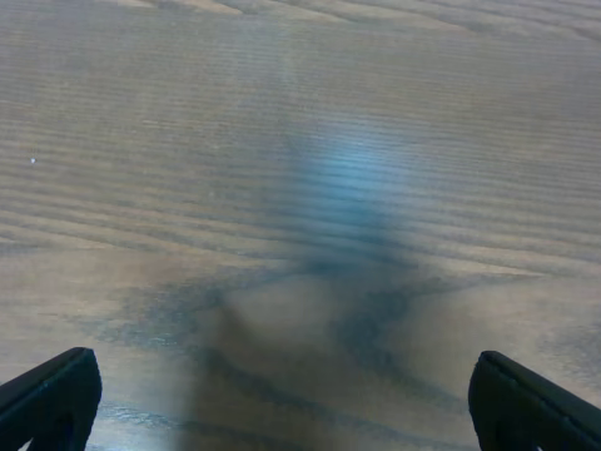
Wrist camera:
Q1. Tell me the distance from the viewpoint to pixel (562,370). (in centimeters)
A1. 20 cm.

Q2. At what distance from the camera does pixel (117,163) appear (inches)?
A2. 9 in.

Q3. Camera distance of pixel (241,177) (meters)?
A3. 0.22 m.

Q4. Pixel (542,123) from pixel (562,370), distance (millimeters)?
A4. 149 mm.

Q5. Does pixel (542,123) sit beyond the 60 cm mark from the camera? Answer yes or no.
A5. No.

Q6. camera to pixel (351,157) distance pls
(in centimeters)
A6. 24 cm.

